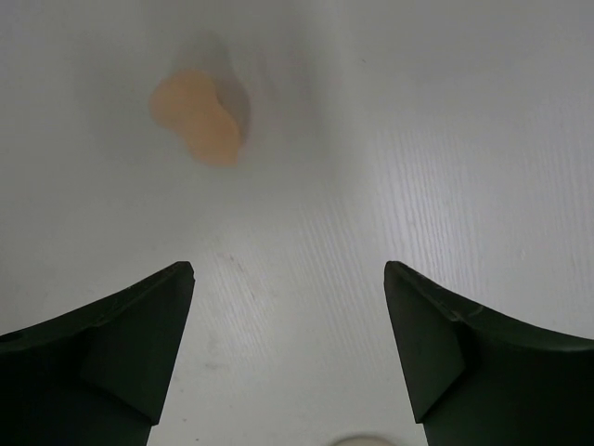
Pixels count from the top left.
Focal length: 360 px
- I want the one farther from the camera, the surface at x=413, y=284 or the surface at x=364, y=291.
- The surface at x=364, y=291.
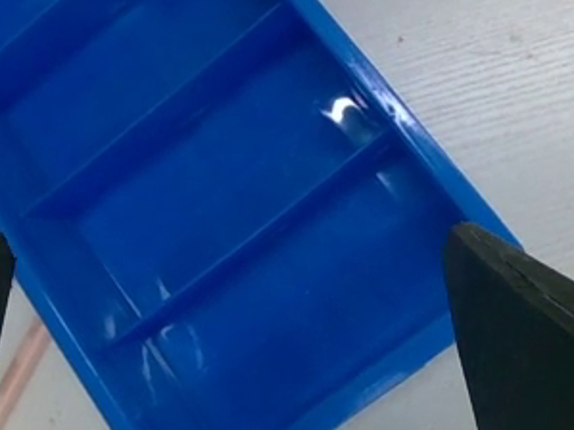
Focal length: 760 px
- I want the one farther from the camera, the surface at x=507, y=273 or the surface at x=235, y=121.
- The surface at x=235, y=121.
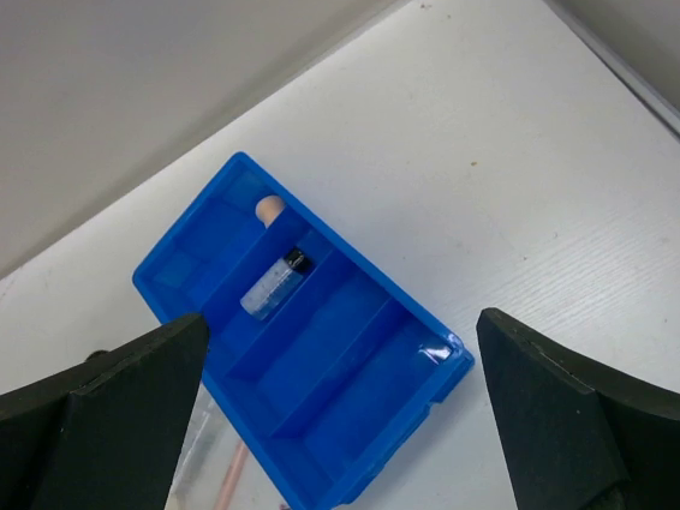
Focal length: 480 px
- I want the one farther from the camera, the surface at x=18, y=409 or the surface at x=256, y=217.
- The surface at x=256, y=217.
